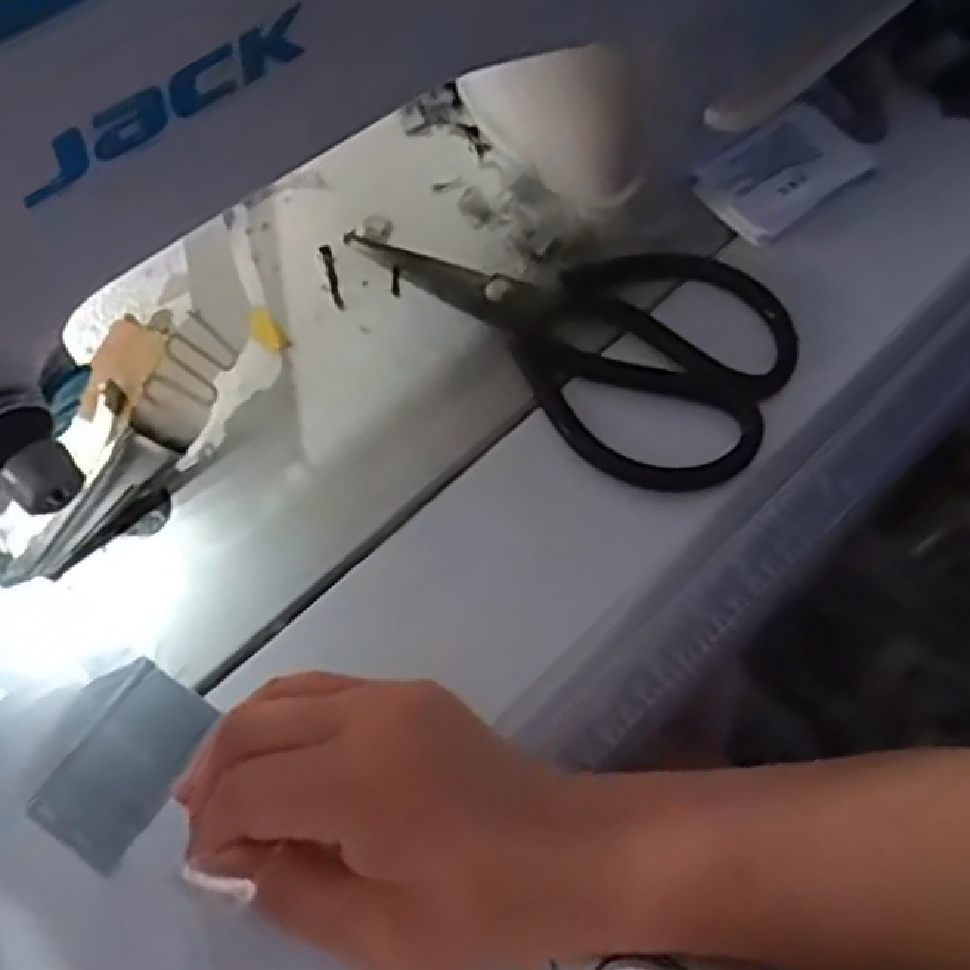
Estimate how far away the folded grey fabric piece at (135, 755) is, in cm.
34.1
